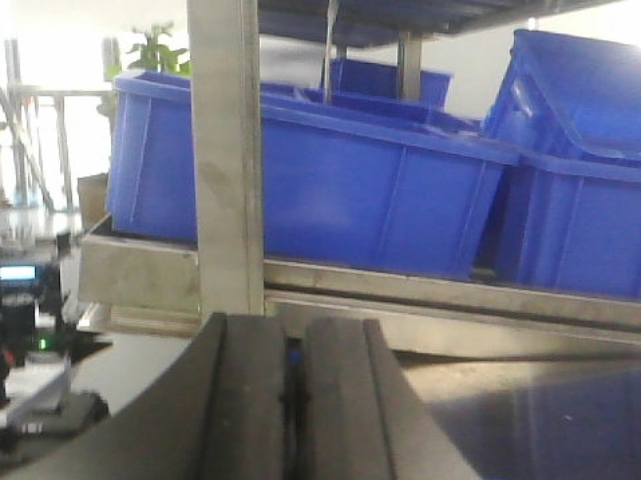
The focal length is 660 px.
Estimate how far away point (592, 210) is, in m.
0.737
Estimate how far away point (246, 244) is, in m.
0.640
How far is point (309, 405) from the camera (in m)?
0.088
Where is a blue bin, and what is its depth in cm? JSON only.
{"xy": [592, 227], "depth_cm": 74.2}
